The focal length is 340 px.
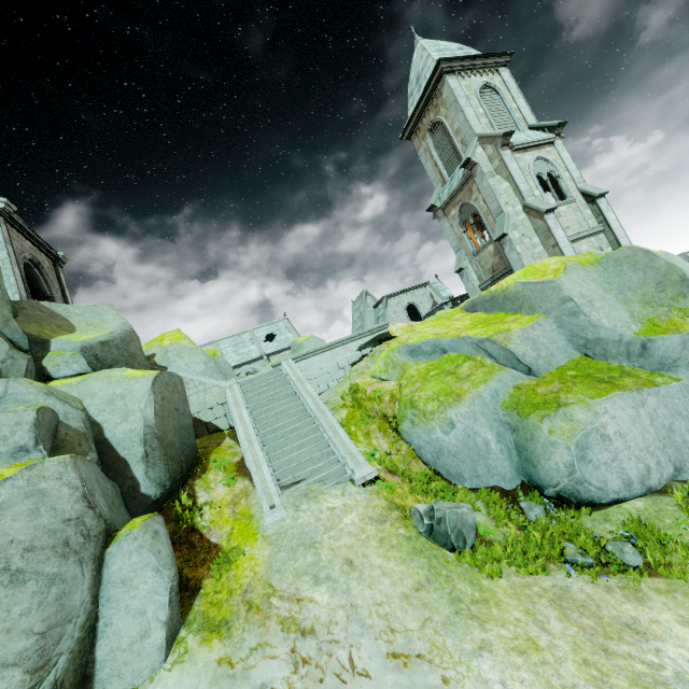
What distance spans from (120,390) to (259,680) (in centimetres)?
702

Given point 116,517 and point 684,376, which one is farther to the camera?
point 684,376

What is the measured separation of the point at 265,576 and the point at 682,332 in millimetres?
12661

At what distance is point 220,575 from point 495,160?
22.4 m

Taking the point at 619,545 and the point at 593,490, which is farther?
the point at 593,490

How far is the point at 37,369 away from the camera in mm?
9086

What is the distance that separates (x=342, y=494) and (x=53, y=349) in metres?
9.22

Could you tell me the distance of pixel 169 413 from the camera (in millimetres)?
9625

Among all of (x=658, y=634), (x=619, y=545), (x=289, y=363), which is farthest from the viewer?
(x=289, y=363)

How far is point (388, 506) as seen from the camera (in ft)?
29.0

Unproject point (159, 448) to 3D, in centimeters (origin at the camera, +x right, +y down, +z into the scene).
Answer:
(-476, 268, 889)

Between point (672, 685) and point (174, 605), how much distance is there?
8.25 m

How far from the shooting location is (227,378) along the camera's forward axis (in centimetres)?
2222

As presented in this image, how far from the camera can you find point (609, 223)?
1897 cm

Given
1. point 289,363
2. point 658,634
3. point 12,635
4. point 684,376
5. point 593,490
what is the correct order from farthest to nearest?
1. point 289,363
2. point 684,376
3. point 593,490
4. point 658,634
5. point 12,635

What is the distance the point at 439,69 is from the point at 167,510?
25732mm

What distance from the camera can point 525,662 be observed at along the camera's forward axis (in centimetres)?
552

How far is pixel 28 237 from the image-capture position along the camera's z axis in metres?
15.1

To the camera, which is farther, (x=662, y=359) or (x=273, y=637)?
(x=662, y=359)

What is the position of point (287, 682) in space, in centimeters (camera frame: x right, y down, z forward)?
(-91, 544, 555)

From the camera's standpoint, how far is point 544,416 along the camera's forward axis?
945cm

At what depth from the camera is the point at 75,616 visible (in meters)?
5.49

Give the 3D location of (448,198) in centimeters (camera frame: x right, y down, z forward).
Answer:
(675, -948, 2239)
